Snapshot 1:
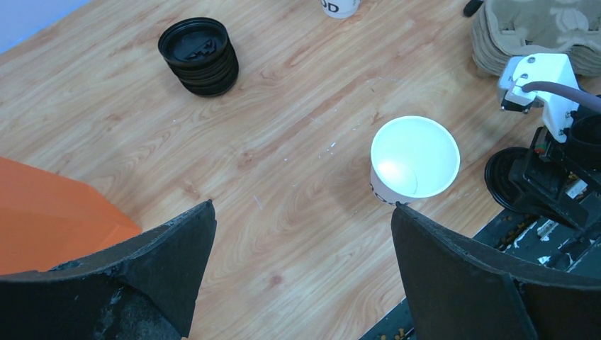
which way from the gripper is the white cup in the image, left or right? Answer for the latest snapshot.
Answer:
right
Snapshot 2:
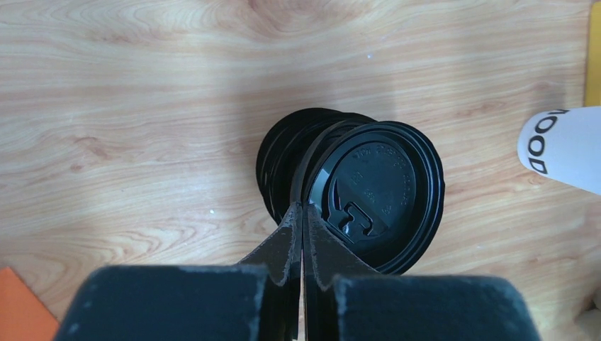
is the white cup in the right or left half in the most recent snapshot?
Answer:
right
